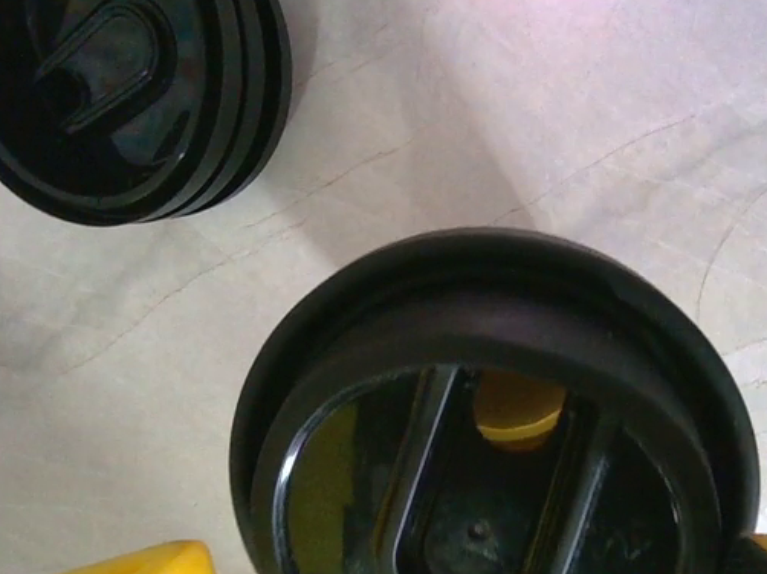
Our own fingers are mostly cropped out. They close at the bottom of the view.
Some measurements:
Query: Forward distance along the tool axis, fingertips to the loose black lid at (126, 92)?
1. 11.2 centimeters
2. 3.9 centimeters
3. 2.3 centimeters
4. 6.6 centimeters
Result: 1
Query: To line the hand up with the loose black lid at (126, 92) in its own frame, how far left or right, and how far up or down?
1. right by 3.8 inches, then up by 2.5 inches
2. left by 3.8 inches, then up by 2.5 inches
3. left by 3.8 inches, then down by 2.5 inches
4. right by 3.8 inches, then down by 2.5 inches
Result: 2
